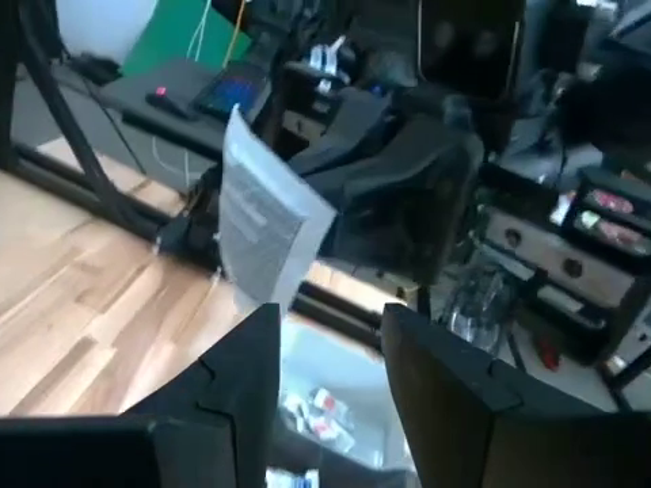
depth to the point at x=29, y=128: 27.2 inches
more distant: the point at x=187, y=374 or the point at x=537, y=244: the point at x=537, y=244
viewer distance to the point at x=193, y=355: 22.0 inches
